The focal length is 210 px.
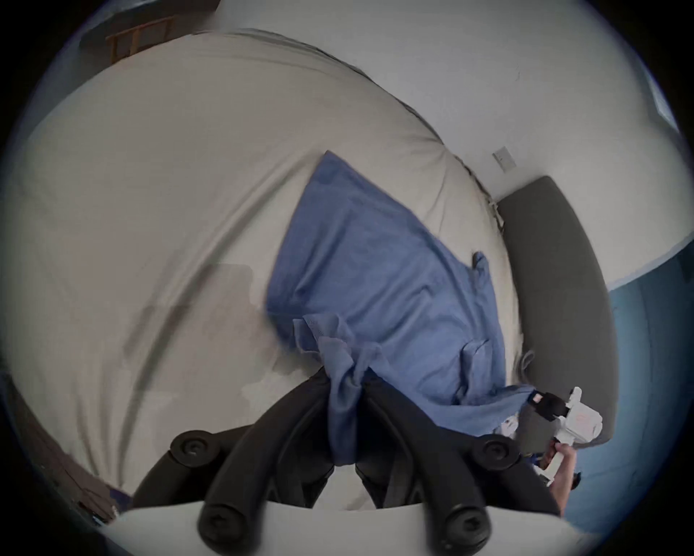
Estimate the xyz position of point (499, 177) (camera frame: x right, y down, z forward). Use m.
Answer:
(1.009, -0.676, 1.016)

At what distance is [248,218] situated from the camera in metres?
0.219

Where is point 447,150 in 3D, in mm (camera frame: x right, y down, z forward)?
(564, -724, 932)

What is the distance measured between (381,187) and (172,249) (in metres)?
0.367

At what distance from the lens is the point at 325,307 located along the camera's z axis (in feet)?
0.769

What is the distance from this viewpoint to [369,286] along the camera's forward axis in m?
0.276

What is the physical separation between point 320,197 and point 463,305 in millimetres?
358

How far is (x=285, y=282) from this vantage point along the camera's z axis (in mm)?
221

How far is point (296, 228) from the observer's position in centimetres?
25.0

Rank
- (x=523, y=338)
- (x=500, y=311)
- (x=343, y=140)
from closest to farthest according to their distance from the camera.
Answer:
1. (x=343, y=140)
2. (x=500, y=311)
3. (x=523, y=338)

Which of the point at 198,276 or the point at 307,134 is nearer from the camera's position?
the point at 198,276

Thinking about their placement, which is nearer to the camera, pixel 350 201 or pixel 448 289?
pixel 350 201

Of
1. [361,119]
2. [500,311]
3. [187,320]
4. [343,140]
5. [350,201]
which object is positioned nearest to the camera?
[187,320]

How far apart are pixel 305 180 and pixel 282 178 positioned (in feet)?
0.120

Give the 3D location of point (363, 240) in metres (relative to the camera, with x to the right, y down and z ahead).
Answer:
(0.024, -0.057, 0.300)

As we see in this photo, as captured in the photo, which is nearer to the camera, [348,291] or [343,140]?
[348,291]

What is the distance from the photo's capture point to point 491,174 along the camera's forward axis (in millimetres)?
1030

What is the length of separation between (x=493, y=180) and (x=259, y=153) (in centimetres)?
145.0

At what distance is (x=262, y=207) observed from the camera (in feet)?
0.764

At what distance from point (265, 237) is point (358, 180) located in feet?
0.671

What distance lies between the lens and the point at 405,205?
0.386 metres

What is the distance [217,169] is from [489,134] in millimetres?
1354

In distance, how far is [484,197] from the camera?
1.062m
